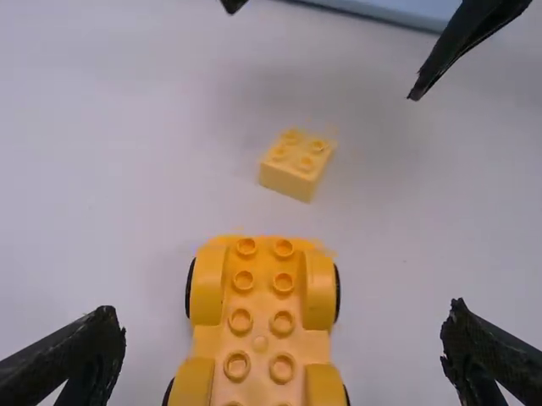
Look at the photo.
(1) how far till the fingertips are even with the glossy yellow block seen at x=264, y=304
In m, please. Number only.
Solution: 0.031
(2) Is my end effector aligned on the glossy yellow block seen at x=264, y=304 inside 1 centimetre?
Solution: nope
